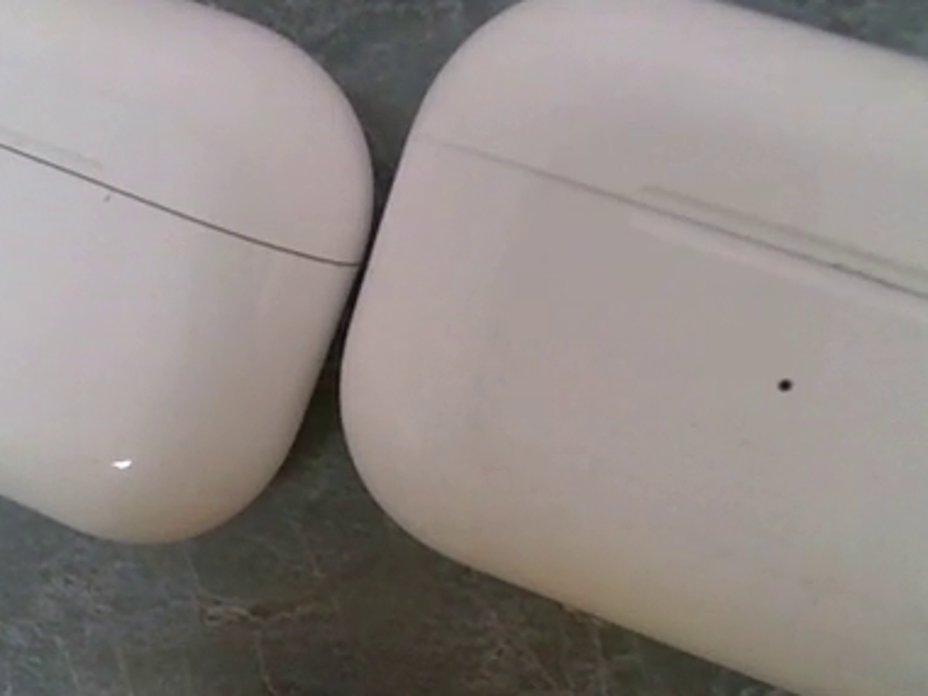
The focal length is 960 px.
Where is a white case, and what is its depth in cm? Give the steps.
Location: (719, 360)
Endpoints: (681, 649), (852, 42)
Size in the image = sqrt((852 - 681)^2 + (649 - 42)^2) = 631 px
True size: about 4.3 cm
Depth = focal length * true size / size in the image = 960 * 4.3 / 631 = 6.5 cm
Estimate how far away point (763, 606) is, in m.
0.067
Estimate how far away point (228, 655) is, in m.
0.098
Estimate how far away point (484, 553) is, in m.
0.074
